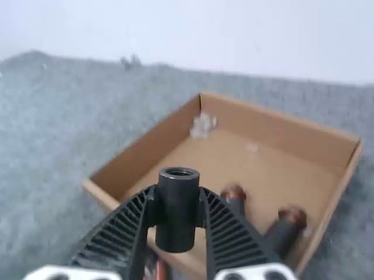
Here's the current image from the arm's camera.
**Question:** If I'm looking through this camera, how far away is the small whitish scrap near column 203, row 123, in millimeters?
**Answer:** 284

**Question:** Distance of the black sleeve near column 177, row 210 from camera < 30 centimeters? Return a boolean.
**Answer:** true

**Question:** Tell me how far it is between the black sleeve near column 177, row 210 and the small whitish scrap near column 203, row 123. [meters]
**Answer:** 0.181

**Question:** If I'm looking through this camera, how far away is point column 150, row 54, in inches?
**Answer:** 17.6

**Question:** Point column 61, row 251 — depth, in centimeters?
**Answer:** 20.4

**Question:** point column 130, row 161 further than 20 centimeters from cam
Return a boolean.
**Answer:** true

